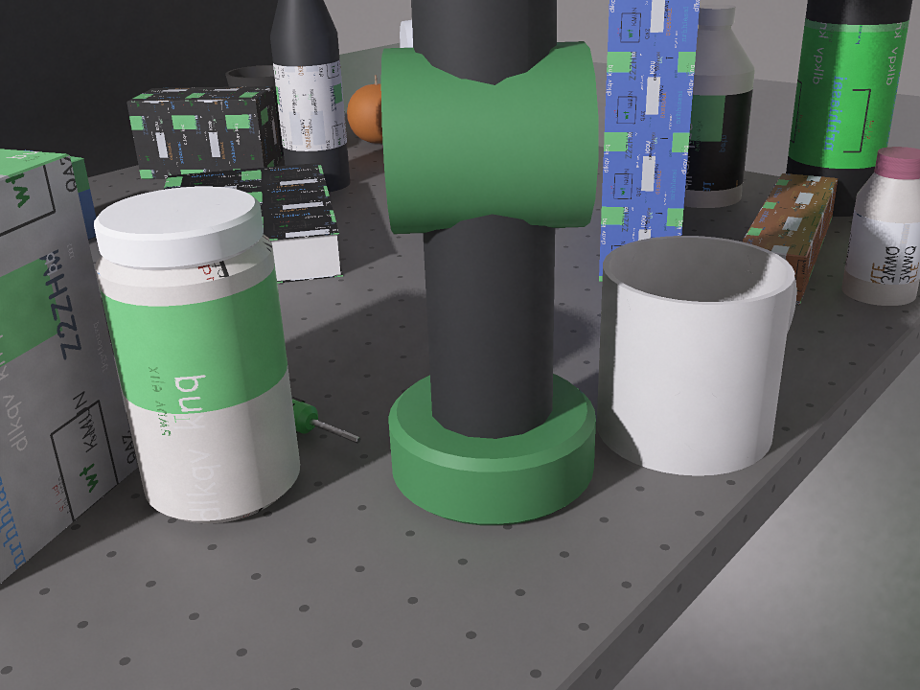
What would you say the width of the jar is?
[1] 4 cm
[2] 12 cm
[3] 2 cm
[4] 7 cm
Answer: [4]
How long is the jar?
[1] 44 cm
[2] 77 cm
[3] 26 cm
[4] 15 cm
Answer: [4]
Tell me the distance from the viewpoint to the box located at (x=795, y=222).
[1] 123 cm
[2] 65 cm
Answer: [2]
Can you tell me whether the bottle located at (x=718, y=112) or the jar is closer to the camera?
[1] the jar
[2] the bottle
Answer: [1]
